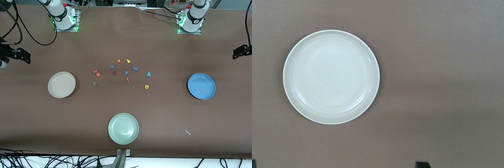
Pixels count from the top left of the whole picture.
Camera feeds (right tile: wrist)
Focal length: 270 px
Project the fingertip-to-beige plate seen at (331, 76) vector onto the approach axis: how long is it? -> 411 mm
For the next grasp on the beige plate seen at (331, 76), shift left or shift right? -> left
